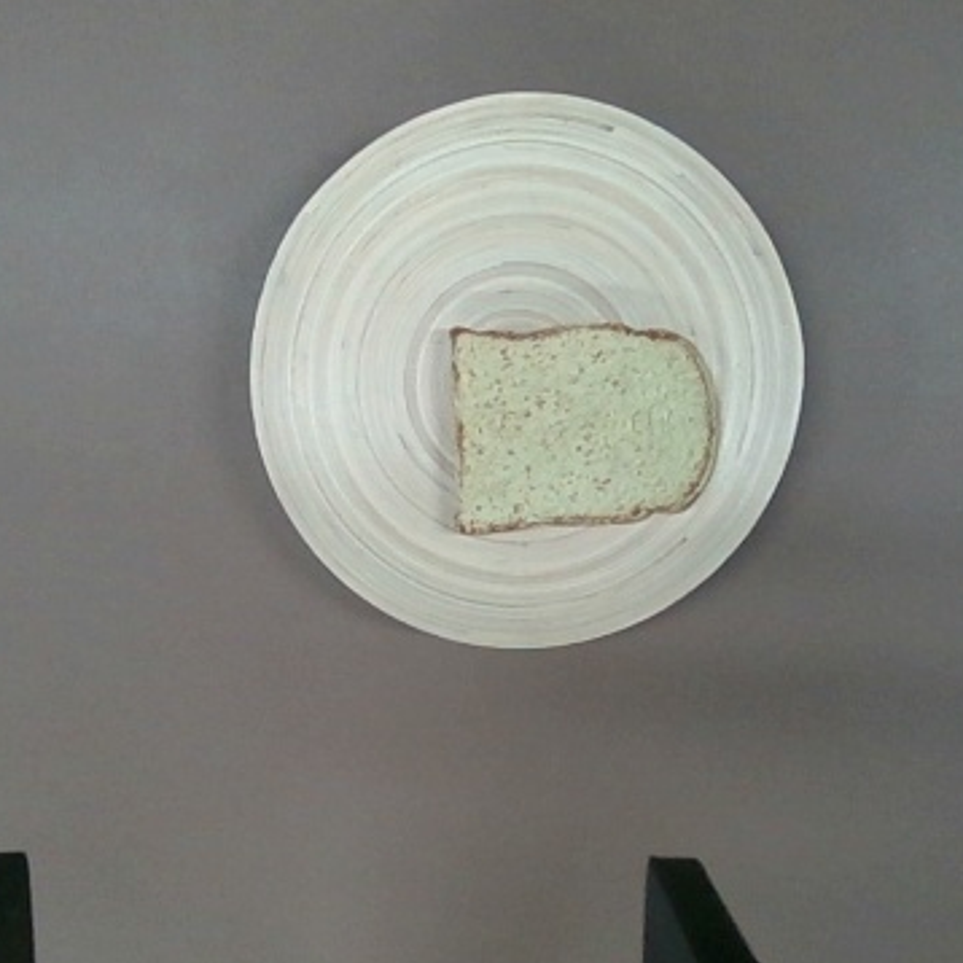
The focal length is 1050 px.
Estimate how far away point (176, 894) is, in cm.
67.7
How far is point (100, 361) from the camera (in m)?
0.629
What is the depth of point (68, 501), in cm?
64.3
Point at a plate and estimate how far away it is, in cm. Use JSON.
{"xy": [512, 211], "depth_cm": 57.8}
